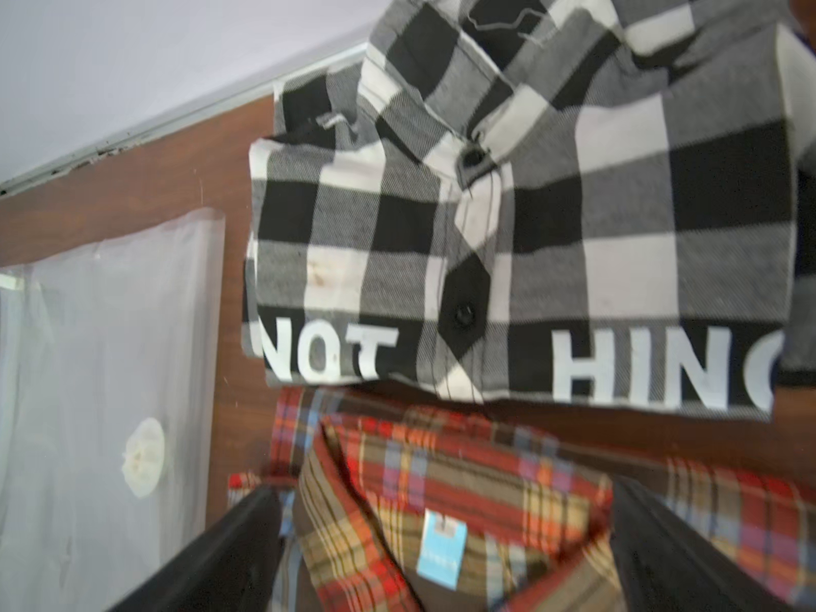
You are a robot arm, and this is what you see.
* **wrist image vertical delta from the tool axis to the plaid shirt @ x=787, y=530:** Down by 4.8 centimetres
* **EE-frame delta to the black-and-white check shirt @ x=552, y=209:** Right by 7.0 centimetres; up by 4.7 centimetres; forward by 12.7 centimetres
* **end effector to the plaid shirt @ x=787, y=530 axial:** 2.3 centimetres
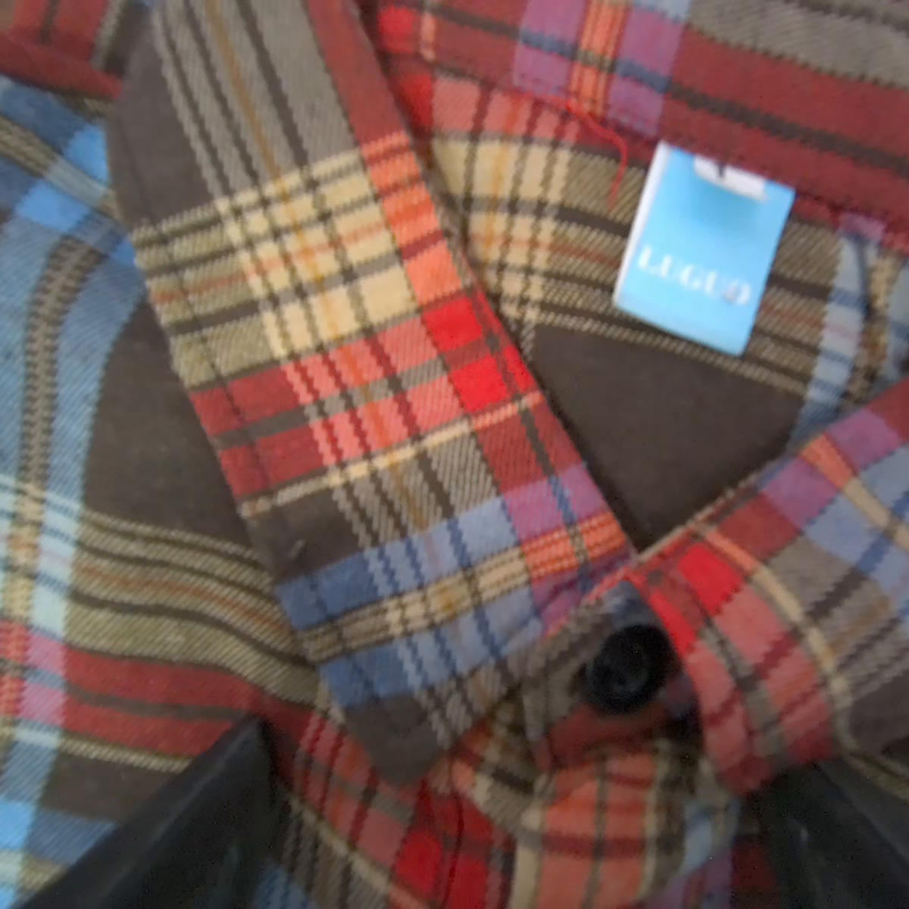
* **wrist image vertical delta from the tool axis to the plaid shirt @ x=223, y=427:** Up by 5.6 centimetres
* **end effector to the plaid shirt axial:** 1.0 centimetres
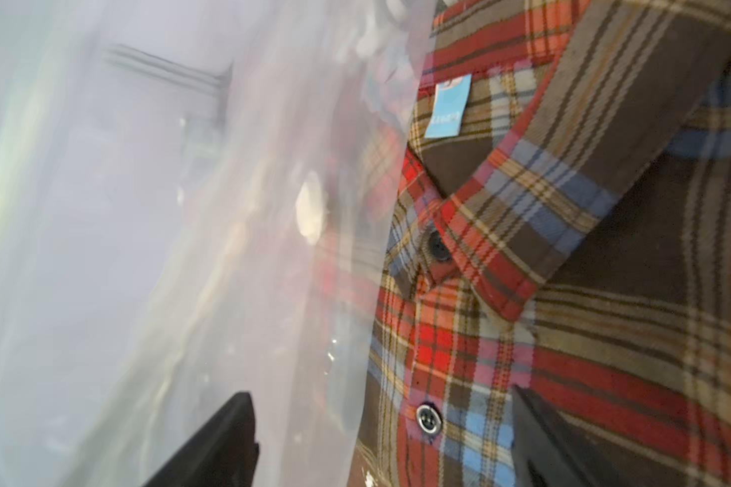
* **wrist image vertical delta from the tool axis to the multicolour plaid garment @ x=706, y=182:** Up by 5.1 centimetres
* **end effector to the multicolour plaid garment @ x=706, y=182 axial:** 3.4 centimetres
